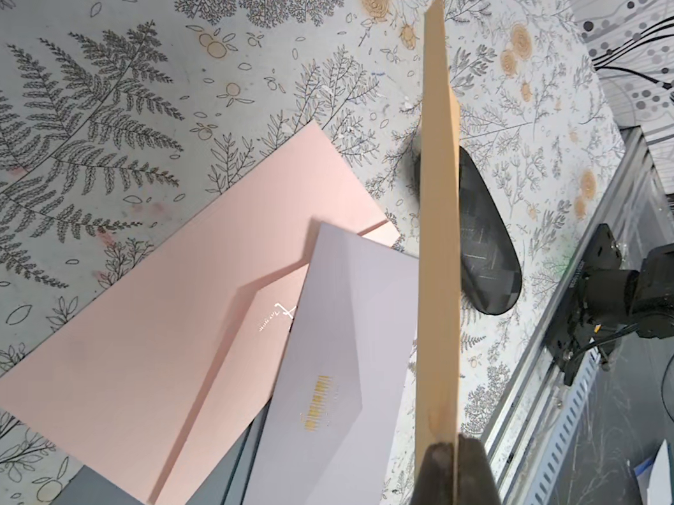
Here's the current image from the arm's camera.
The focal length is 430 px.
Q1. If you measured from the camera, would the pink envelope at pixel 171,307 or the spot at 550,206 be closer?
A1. the pink envelope at pixel 171,307

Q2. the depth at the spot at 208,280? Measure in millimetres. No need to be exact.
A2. approx. 293 mm

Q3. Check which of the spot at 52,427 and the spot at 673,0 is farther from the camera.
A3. the spot at 673,0

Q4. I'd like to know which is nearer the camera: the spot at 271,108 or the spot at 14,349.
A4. the spot at 14,349

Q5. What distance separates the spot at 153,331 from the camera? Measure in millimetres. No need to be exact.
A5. approx. 280 mm

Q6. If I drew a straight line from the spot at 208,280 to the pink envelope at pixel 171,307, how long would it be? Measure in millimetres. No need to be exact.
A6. approx. 23 mm

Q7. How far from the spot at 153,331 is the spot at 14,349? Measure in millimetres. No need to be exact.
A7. approx. 55 mm

